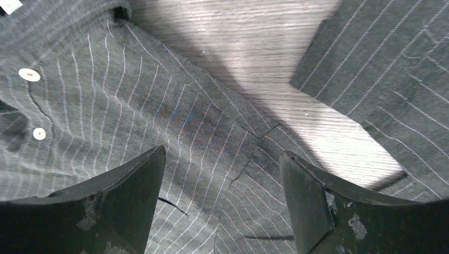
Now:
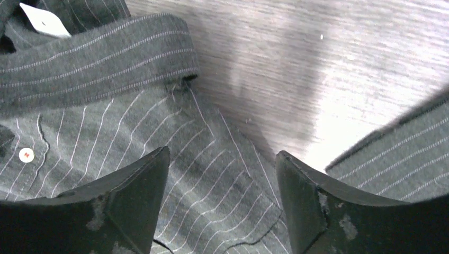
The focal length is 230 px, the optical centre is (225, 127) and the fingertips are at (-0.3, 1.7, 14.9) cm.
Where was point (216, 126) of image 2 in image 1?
[164, 58]
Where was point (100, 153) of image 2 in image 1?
[87, 116]
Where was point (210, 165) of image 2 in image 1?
[178, 104]
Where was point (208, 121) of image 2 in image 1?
[154, 54]
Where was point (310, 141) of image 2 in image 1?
[264, 54]
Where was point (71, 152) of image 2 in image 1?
[64, 119]
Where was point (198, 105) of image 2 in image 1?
[137, 38]
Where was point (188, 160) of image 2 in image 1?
[156, 103]
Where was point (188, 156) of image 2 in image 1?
[155, 100]
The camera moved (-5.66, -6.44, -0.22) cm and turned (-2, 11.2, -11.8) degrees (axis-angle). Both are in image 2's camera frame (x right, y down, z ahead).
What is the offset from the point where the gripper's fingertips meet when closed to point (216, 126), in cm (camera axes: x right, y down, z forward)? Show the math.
Match in image 1: (164, 58)
Lens distortion: small
With the camera's turn undone = (164, 58) rotated by (2, -11.2, 11.8) degrees = (130, 27)
Shift in y = 27 - 126 = -99 px
Pixels from centre = 27 - 127 = -100 px
Depth = (focal length * move down - pixels from centre * move ahead) / shift = (230 * (-6.44) - (-100) * (-0.22)) / (-99) = (-1481.2 - 22) / (-99) = -1503.2 / (-99) = 15.2 cm
Right of the camera = (x - centre x) * depth / focal length = (216 - 225) * 15.2 / 230 = -0.6 cm
Down from the camera = (y - centre y) * depth / focal length = (126 - 127) * 15.2 / 230 = -0.1 cm
From the fingertips = (right, down, depth) - fingertips = (-0.6, -0.1, 15.2) - (-0.3, 1.7, 14.9) = (-0.3, -1.8, 0.3) cm
Between the fingers? no
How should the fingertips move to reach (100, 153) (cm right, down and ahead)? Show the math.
Match in image 1: (87, 116)
Lens distortion: small
With the camera's turn undone = (87, 116) rotated by (2, -11.2, 11.8) degrees = (23, 68)
Shift in y = 68 - 153 = -85 px
Pixels from centre = 68 - 127 = -59 px
Depth = (focal length * move down - pixels from centre * move ahead) / shift = (230 * (-6.44) - (-59) * (-0.22)) / (-85) = (-1481.2 - 12.98) / (-85) = -1494.18 / (-85) = 17.6 cm
Right of the camera = (x - centre x) * depth / focal length = (100 - 225) * 17.6 / 230 = -9.6 cm
Down from the camera = (y - centre y) * depth / focal length = (153 - 127) * 17.6 / 230 = 2.0 cm
From the fingertips = (right, down, depth) - fingertips = (-9.6, 2.0, 17.6) - (-0.3, 1.7, 14.9) = (-9.3, 0.3, 2.7) cm
Between the fingers? no
